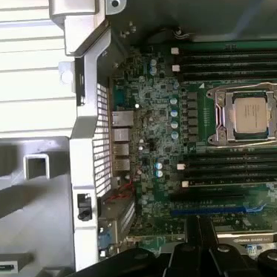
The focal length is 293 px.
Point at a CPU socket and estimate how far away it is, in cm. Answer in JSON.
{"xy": [250, 113], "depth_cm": 35.1}
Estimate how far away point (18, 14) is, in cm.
37.7
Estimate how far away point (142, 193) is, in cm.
36.0
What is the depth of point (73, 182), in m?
0.208
